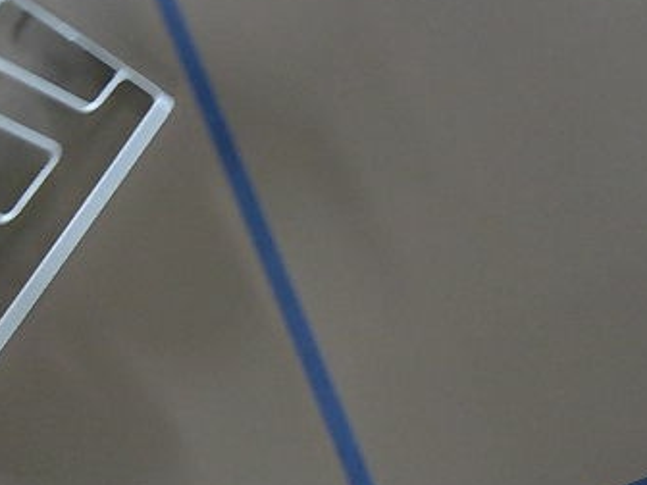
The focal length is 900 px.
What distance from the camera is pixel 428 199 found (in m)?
0.387

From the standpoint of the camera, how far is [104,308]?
417 mm

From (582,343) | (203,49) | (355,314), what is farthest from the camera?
(203,49)

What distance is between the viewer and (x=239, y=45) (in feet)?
1.376

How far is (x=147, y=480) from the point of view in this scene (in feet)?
1.313

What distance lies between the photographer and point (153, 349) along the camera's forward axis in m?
0.408

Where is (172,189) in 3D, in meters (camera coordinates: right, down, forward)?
(-0.069, -0.024, 0.417)

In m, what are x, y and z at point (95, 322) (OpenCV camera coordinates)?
(-0.103, 0.036, 0.417)

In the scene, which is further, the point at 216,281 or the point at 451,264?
the point at 216,281

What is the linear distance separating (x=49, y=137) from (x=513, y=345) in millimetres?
237

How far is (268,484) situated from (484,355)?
0.107 meters

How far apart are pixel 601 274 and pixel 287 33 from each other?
17.9cm

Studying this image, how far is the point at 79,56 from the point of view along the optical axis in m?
0.436

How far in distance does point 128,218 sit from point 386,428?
0.152 metres

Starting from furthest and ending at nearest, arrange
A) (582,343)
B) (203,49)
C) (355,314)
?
1. (203,49)
2. (355,314)
3. (582,343)

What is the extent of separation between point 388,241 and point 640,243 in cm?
10.6

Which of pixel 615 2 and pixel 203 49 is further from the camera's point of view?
pixel 203 49

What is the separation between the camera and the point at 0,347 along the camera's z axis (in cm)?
42.4

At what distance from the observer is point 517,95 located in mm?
383

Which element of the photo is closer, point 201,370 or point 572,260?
point 572,260

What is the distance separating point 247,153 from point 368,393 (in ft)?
0.399

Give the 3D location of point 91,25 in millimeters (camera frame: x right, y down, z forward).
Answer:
(-111, -105, 440)

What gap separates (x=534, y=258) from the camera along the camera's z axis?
372mm
